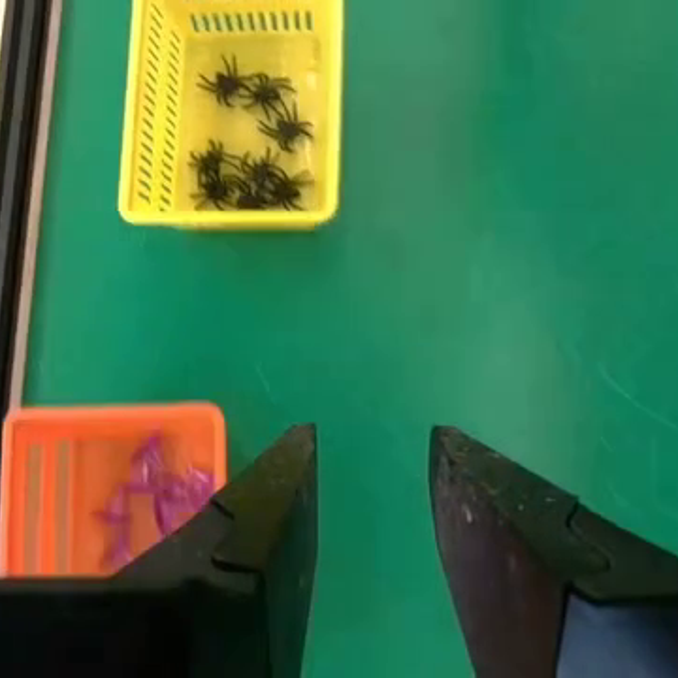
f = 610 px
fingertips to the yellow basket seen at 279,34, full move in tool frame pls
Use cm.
3.6 cm to the left / 10.8 cm up / 32.4 cm forward
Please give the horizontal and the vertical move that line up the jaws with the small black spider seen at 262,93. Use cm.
4.6 cm to the left / 7.4 cm up
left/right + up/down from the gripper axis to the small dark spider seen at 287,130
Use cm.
3.1 cm to the left / 5.2 cm up
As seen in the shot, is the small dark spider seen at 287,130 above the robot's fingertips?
yes
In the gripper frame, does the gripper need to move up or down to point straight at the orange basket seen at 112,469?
down
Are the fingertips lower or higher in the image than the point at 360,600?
higher
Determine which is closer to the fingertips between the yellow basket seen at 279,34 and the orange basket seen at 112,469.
the orange basket
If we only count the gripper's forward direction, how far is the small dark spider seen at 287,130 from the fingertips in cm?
29.4 cm
